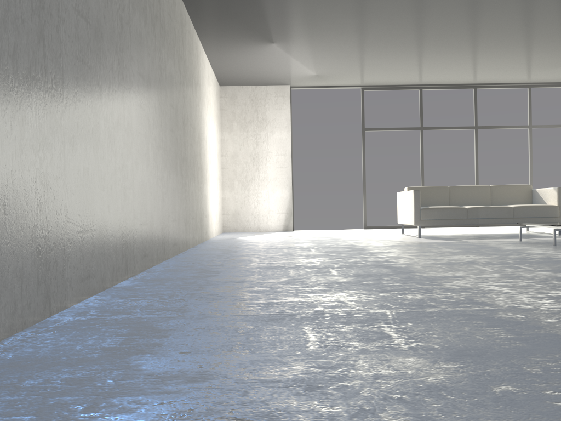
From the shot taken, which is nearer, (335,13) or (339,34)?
(335,13)

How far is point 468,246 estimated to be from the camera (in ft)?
15.2

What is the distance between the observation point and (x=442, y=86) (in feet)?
27.9

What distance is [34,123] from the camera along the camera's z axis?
69.9 inches

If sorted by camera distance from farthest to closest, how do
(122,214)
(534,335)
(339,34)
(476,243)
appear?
1. (339,34)
2. (476,243)
3. (122,214)
4. (534,335)

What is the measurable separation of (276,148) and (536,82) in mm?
4664

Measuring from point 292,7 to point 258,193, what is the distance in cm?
373

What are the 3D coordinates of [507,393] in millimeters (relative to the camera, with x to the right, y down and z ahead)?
(479, 387, 1025)

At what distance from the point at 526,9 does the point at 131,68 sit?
4415 mm

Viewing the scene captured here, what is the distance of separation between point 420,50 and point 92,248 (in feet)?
18.4

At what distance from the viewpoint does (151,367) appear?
1249mm

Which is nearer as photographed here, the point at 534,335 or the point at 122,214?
the point at 534,335

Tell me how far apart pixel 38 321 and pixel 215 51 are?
5306mm

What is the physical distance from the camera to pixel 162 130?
388cm

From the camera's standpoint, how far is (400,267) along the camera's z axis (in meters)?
3.17

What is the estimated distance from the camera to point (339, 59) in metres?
6.92

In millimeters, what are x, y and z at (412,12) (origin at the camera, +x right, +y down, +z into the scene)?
(1443, -2154, 5298)

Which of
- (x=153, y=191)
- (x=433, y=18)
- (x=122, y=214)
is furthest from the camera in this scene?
(x=433, y=18)

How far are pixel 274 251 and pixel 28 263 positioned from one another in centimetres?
288

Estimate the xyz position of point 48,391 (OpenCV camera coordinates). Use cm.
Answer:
(-52, 41, 109)

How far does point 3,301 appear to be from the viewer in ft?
5.08

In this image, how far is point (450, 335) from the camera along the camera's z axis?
1.50m

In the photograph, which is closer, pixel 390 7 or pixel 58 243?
pixel 58 243
